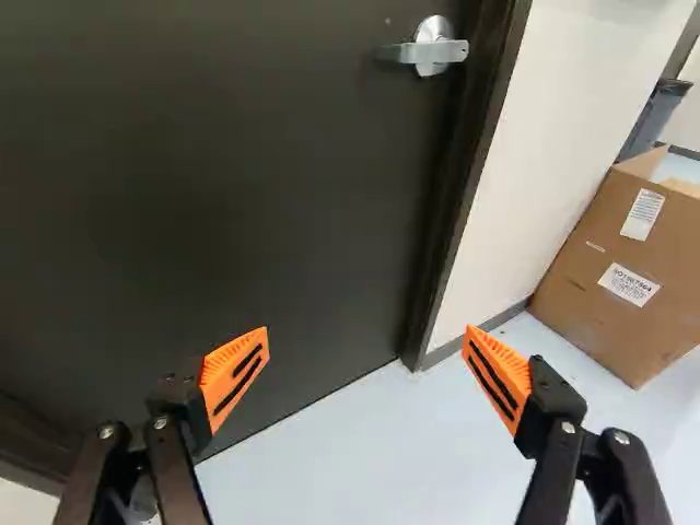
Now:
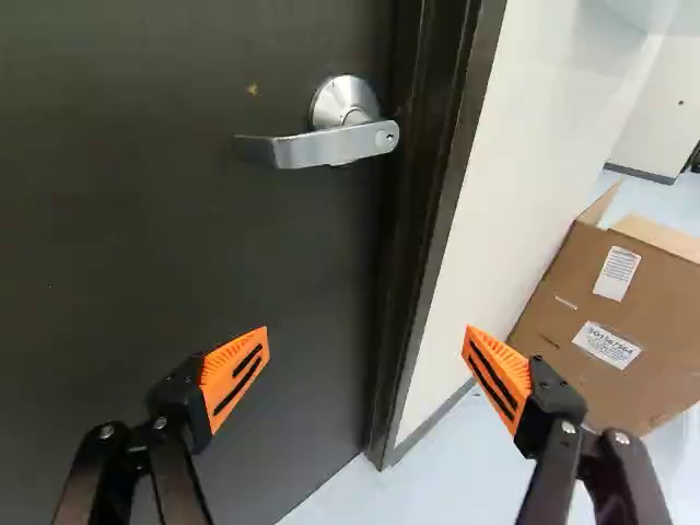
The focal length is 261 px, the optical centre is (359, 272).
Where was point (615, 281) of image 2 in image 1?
[640, 222]
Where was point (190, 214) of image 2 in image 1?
[342, 97]
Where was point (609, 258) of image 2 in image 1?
[637, 201]
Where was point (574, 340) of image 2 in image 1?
[600, 282]
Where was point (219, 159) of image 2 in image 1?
[362, 63]
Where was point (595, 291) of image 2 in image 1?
[622, 232]
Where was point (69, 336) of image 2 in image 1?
[274, 162]
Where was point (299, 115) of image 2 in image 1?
[406, 39]
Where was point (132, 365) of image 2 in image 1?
[294, 195]
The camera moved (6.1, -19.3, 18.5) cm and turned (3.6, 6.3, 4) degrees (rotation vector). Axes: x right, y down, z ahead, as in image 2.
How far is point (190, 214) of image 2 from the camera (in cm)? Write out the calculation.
Match in image 1: (342, 97)
Lens distortion: small
With the camera's turn undone = (342, 97) rotated by (-3.6, -6.3, -4) degrees = (303, 120)
Parallax in x = 303 - 190 = 113 px
Pixels from centre = 303 - 359 = -56 px
Depth = (focal length * move right - pixels from centre * move ahead) / parallax = (261 * 6.1 - (-56) * 18.5) / 113 = (1592.1 - (-1036)) / 113 = 2628.1 / 113 = 23.3 cm
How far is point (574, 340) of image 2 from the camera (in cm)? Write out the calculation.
Match in image 1: (600, 282)
Lens distortion: small
With the camera's turn undone = (600, 282) rotated by (-3.6, -6.3, -4) degrees = (553, 282)
Parallax in y = 282 - 340 = -58 px
Pixels from centre = 282 - 272 = 10 px
Depth = (focal length * move down - pixels from centre * move ahead) / parallax = (261 * (-19.3) - 10 * 18.5) / (-58) = (-5037.3 - 185) / (-58) = -5222.3 / (-58) = 90.0 cm
